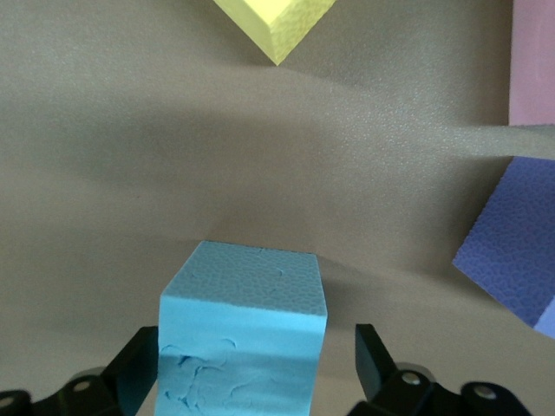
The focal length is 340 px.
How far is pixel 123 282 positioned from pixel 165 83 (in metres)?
0.104

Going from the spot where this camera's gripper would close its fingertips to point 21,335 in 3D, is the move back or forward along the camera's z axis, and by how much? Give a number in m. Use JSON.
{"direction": "forward", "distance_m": 0.022}

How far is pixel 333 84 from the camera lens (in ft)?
0.496

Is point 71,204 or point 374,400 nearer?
point 374,400

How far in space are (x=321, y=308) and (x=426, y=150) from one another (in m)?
0.090

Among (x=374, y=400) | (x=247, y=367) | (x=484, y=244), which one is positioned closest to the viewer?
(x=374, y=400)

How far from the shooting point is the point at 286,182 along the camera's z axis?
162mm

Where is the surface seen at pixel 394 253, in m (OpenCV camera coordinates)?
(0.057, 0.022, 0.168)

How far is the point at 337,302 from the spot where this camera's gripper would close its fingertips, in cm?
4.4

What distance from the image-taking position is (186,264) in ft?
0.466

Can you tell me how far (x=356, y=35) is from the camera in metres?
0.146

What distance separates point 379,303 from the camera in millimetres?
175

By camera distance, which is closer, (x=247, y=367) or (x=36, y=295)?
(x=247, y=367)

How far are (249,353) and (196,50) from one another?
0.129 metres

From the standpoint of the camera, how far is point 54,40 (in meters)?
0.151

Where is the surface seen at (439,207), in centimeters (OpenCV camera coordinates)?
(7.8, -0.1, 16.3)

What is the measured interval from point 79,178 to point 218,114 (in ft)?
0.251

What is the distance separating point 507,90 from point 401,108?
0.048 m

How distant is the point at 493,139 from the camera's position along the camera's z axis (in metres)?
0.155

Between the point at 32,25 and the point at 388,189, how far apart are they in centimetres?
17.9

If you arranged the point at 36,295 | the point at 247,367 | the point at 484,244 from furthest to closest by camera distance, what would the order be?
1. the point at 36,295
2. the point at 484,244
3. the point at 247,367

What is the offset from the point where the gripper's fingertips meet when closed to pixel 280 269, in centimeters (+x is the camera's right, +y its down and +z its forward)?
(1.1, -3.3, -1.5)

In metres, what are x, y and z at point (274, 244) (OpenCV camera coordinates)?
(-0.003, 0.018, 0.169)

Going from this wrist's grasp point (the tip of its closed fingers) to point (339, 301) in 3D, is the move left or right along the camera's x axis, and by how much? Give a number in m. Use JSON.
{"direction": "right", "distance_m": 0.042}

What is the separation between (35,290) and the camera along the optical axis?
0.179 m

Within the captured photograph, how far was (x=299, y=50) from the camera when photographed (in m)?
0.148

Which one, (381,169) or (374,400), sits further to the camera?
(381,169)
